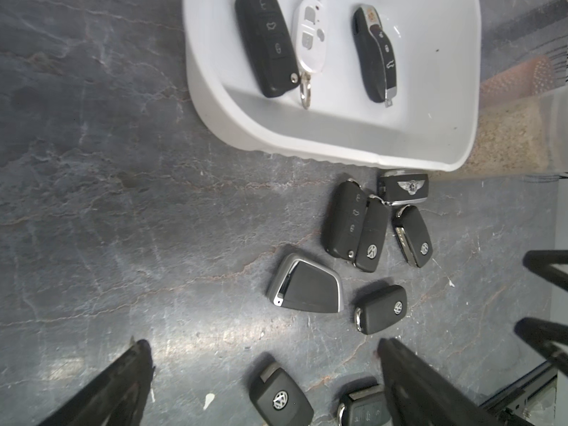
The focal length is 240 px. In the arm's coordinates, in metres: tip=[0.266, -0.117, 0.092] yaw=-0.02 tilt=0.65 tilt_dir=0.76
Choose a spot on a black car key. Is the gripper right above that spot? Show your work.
Black car key: at (264, 29)
Spot straight below the gripper: (206, 286)
Gap right in the image ≈ 0.035 m
Gap up in the image ≈ 0.166 m
Image right, in the arm's axes = (cos(yaw), sin(yaw)) = (cos(-0.02), sin(-0.02)) = (1.000, -0.020)
Image up, in the arm's axes = (-sin(yaw), cos(yaw)) = (0.020, 1.000)
Move = gap right × image right + gap up × image up = 0.035 × (1.000, -0.020) + 0.166 × (0.020, 1.000) = (0.038, 0.165) m
Target = tip + move = (0.266, -0.117) + (0.038, 0.165) = (0.304, 0.048) m
Distance to move = √(0.038² + 0.165²) = 0.169 m
Lined up (within 0.02 m)? 0.169 ≥ 0.02, so no
